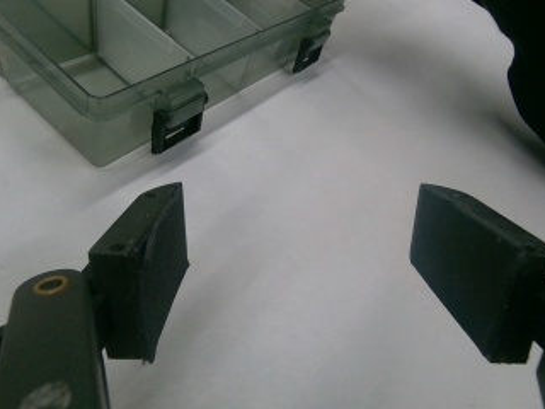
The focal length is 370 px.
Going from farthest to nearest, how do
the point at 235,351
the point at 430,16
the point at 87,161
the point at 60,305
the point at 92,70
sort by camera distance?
the point at 430,16 > the point at 92,70 > the point at 87,161 > the point at 235,351 > the point at 60,305

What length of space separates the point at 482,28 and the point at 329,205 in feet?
1.182

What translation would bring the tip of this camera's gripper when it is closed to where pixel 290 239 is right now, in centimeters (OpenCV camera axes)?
(0.1, 1.4, 6.0)

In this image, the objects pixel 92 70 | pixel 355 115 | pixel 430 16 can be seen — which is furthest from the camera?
pixel 430 16

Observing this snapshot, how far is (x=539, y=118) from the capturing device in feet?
0.942

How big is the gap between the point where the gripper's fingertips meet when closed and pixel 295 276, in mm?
58

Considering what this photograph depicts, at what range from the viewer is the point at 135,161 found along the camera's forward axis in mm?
166

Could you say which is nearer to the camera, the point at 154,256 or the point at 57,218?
the point at 154,256

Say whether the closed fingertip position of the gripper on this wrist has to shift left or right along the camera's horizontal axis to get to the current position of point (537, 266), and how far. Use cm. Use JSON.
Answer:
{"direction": "right", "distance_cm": 3.6}

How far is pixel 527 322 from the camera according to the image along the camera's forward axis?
0.066 m

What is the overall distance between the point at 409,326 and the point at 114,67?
0.191m

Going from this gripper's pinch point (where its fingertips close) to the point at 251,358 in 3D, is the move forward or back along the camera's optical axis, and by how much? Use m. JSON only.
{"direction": "forward", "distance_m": 0.025}

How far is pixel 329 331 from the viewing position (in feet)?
0.503

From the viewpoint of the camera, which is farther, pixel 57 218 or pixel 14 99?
pixel 14 99

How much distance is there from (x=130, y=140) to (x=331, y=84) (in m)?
0.152

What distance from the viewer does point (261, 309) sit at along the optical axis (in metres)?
0.148

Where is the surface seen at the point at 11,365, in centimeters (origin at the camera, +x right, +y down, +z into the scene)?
(-3.6, 2.2, 4.9)

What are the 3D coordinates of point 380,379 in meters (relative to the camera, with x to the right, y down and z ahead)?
(0.043, 0.070, 0.149)

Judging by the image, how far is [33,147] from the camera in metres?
0.152

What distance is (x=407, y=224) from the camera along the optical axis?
0.674ft

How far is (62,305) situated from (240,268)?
3.81 inches

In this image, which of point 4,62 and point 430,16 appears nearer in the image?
point 4,62

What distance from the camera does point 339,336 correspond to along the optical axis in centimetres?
15.4

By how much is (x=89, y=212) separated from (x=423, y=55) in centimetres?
30.7

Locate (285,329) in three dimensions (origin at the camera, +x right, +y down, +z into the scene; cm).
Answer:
(0.5, 5.0, 14.7)

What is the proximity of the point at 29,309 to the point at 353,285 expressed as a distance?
13.6 cm

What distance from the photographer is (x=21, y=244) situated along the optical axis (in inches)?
5.12
